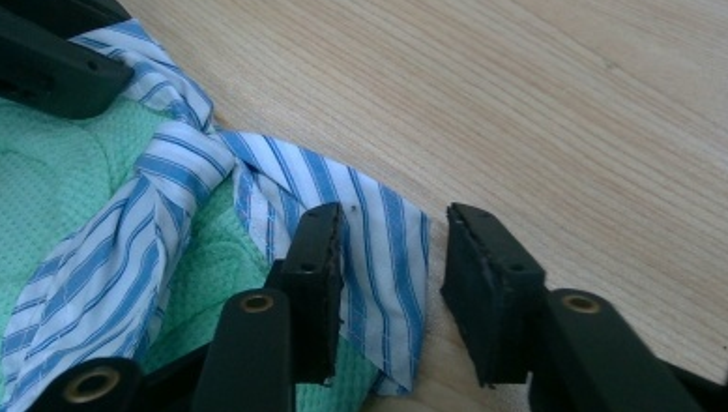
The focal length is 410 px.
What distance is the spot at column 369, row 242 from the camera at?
9.0 cm
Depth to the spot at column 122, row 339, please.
7.7 cm
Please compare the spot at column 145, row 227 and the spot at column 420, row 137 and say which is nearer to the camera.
the spot at column 145, row 227
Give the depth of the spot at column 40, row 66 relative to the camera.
10.6 cm
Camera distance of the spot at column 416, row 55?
13.3 cm
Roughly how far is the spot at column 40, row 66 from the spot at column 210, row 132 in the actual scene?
4.5 cm
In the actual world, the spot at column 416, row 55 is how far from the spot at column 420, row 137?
3.0 cm
